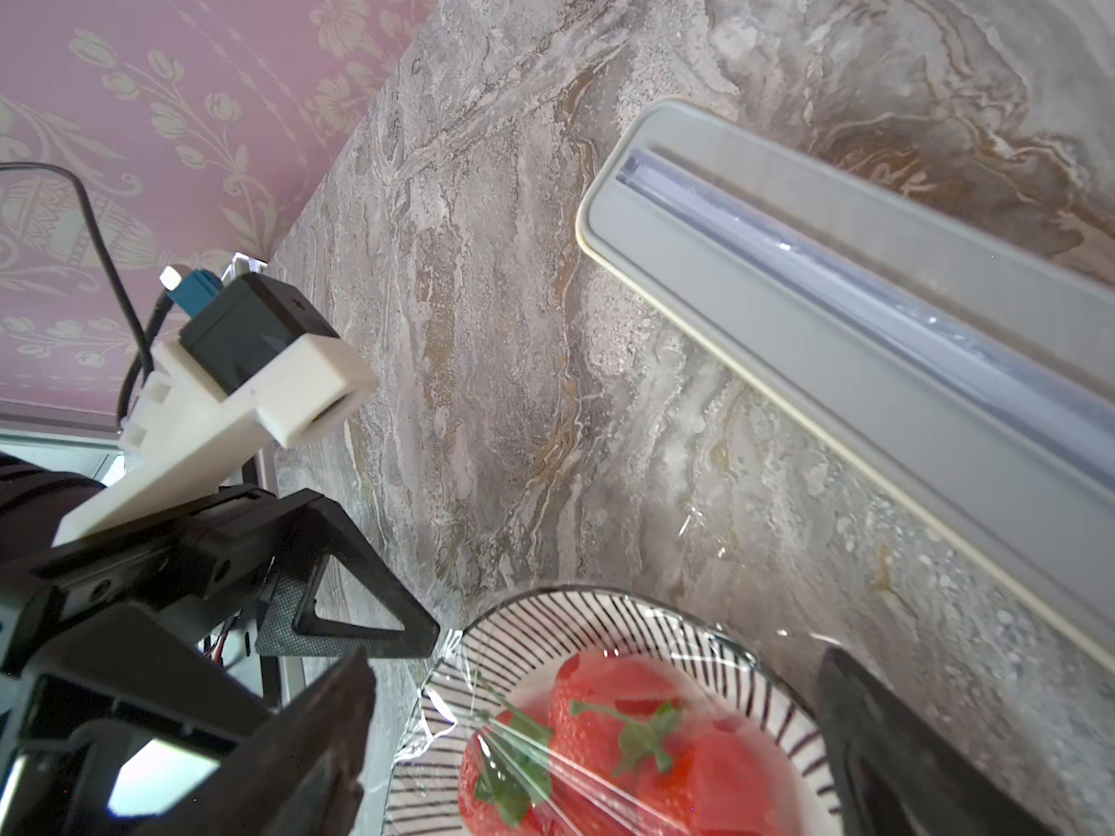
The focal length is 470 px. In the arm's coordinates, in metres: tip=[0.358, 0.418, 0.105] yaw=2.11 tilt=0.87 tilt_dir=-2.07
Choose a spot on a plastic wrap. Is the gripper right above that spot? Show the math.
Plastic wrap: pixel (598, 718)
Spot straight below the gripper: (691, 631)
Offset right in the picture ≈ -0.029 m
Offset up in the picture ≈ -0.025 m
Picture right, in the arm's axes = (cos(yaw), sin(yaw)) = (cos(2.11), sin(2.11)) = (-0.513, 0.858)
Picture up, in the arm's axes = (-sin(yaw), cos(yaw)) = (-0.858, -0.513)
Move = offset right * picture right + offset up * picture up = -0.029 * (-0.513, 0.858) + (-0.025) * (-0.858, -0.513) = (0.036, -0.012) m
Goal = tip + move = (0.358, 0.418) + (0.036, -0.012) = (0.394, 0.406) m
Length of the move = sqrt(0.036^2 + (-0.012)^2) = 0.038 m
Lined up (within 0.02 m)? 0.038 >= 0.02, so no
